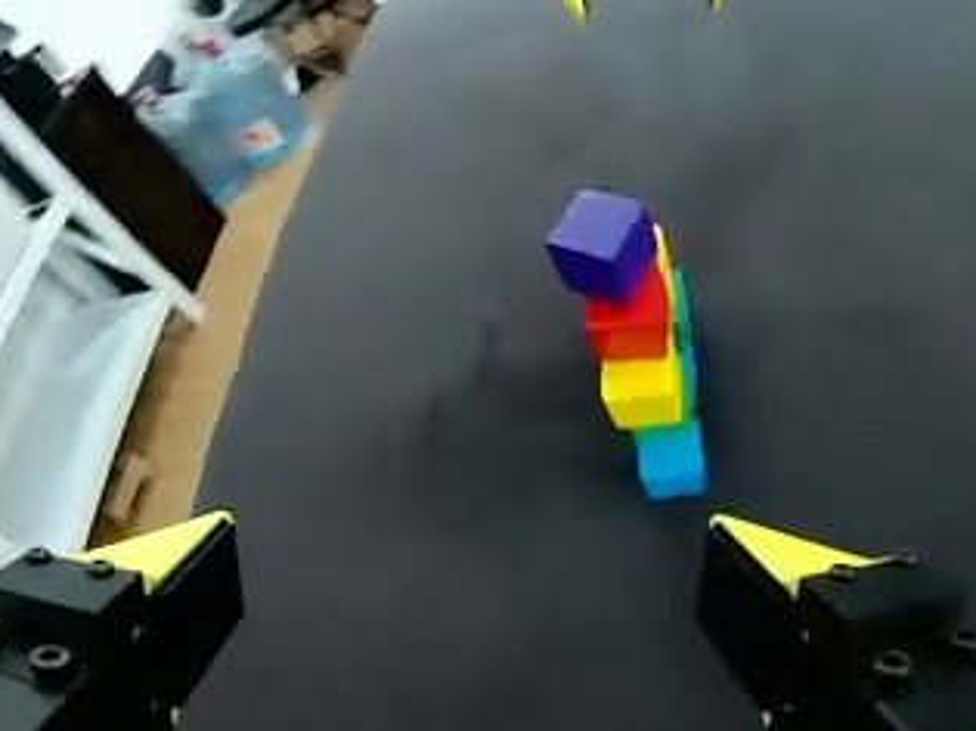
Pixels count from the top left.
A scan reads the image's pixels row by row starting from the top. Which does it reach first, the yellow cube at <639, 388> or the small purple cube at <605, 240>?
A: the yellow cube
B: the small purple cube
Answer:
B
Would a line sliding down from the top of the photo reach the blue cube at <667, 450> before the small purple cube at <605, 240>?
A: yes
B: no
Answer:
B
